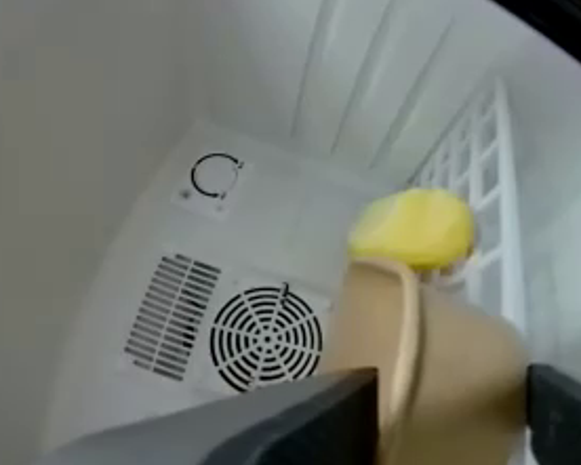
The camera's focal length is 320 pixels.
Prompt: Depth check: is the spot at pixel 217,41 in front of the spot at pixel 422,243 from the camera's point of view?
Response: No.

Prompt: Estimate the distance that separates the spot at pixel 556,320 and the spot at pixel 428,270.
Response: The distance is about 8.7 inches.

Prompt: How far from the camera would you say the spot at pixel 499,203 is?
Response: 5.0 inches from the camera.

Prompt: The spot at pixel 455,76 closer than 12 inches to the lens?
Response: Yes.

